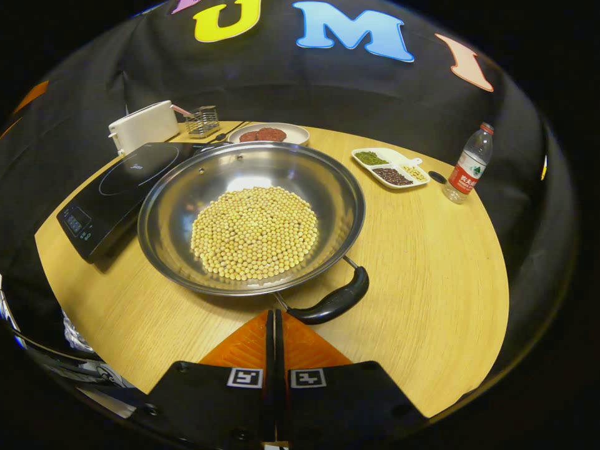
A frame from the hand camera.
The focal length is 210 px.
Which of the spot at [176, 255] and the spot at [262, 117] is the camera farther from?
the spot at [262, 117]

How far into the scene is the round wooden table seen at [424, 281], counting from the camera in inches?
9.1in

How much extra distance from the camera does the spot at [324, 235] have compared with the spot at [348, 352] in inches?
3.2in

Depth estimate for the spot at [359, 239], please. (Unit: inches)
11.1in

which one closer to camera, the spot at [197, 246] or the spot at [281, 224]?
the spot at [197, 246]

